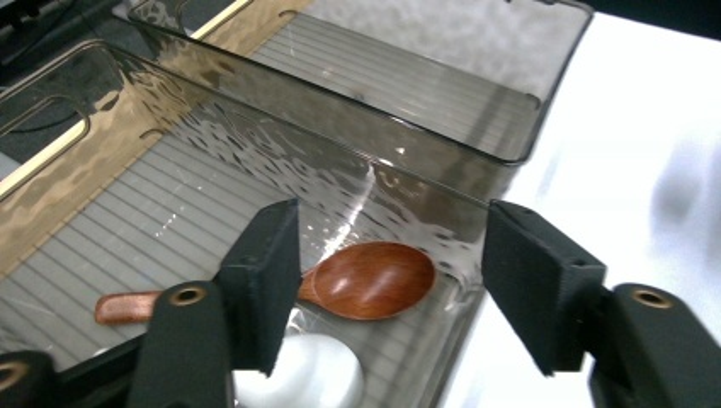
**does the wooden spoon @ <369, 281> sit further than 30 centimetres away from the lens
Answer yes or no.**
No

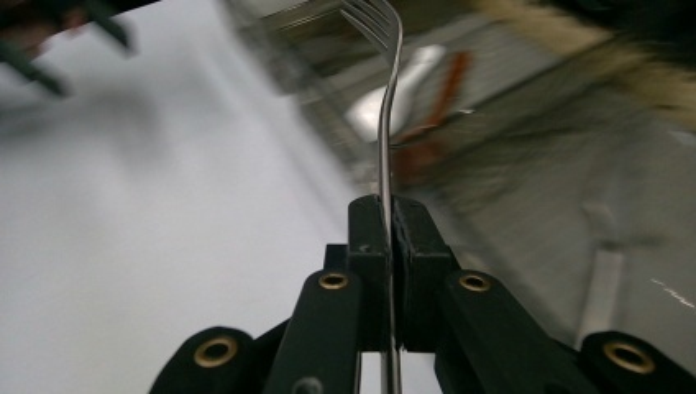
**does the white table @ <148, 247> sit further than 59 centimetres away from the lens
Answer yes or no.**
No

